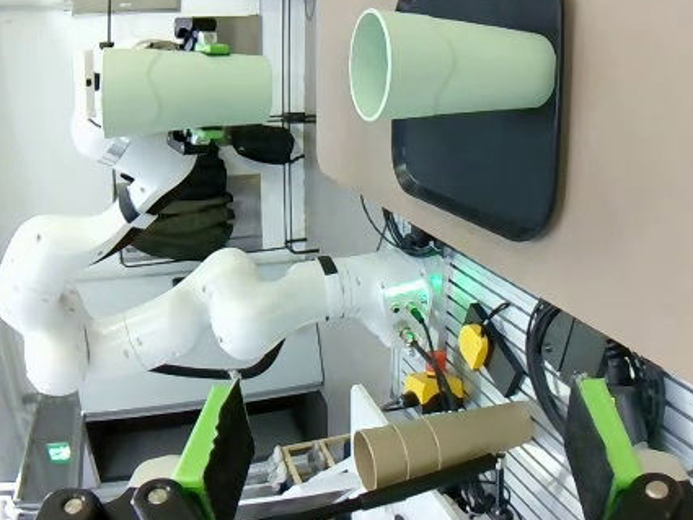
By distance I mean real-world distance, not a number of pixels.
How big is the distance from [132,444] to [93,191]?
254.3 cm

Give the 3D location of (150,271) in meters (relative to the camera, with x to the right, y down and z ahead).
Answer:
(-1.515, 0.098, 4.387)

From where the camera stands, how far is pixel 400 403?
1019 millimetres

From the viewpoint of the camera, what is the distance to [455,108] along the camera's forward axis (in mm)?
447

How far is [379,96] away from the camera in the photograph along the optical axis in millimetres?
461

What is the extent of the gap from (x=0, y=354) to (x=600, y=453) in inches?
195.16

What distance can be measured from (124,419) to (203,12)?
3.688 m

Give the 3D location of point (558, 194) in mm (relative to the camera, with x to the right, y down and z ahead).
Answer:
(180, -55, 477)

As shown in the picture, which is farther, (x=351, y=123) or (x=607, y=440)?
(x=351, y=123)

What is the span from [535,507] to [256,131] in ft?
11.640

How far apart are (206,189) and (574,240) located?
3.734 metres

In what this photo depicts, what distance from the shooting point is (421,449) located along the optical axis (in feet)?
2.425

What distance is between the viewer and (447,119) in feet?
2.105

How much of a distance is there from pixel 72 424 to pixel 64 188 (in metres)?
2.011

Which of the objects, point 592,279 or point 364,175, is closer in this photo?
point 592,279

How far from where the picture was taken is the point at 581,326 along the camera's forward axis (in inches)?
25.96

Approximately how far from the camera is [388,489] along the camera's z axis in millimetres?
709

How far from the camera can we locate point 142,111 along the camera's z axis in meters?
0.507

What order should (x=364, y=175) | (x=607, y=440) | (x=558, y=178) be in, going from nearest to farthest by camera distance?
1. (x=607, y=440)
2. (x=558, y=178)
3. (x=364, y=175)

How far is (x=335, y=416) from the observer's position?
4.608 meters

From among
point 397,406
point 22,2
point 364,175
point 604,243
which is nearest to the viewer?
point 604,243

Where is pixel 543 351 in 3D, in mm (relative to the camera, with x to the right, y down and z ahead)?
(259, 123, 743)
